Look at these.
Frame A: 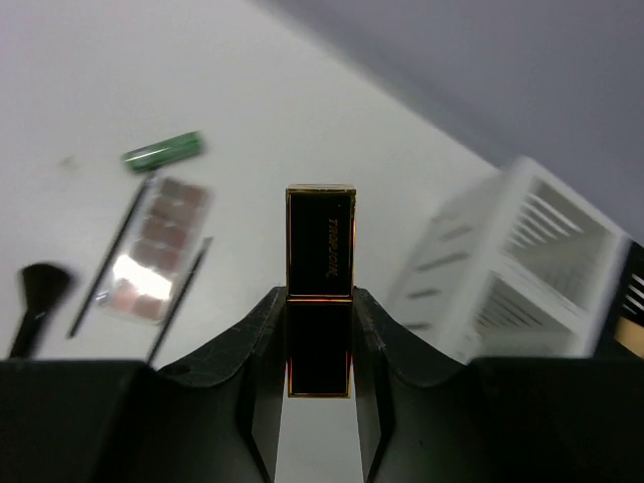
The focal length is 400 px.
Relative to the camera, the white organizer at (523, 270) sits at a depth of 28.0 centimeters.
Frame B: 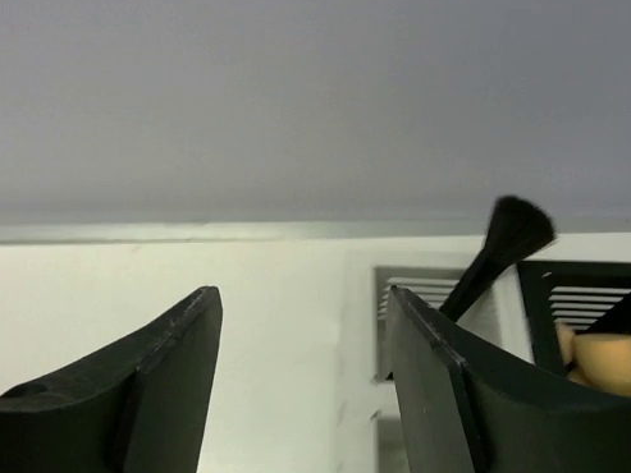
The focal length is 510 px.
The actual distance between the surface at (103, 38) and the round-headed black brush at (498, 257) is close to 29.2 centimeters.
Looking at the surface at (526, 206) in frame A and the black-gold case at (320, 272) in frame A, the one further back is the surface at (526, 206) in frame A.
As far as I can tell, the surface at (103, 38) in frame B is 33.2 centimeters from the camera.
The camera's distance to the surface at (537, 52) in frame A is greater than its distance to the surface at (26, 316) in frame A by 5.1 centimeters.
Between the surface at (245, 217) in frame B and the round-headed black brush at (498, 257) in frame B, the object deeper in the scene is the surface at (245, 217) in frame B.
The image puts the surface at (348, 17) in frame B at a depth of 32.1 centimeters.
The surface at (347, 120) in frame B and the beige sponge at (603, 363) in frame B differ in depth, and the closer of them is the beige sponge at (603, 363) in frame B.
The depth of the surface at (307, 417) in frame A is 34.3 centimeters.
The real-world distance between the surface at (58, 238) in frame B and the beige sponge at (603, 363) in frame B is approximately 47.6 centimeters.
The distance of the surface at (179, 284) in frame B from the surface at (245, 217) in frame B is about 9.6 centimeters.
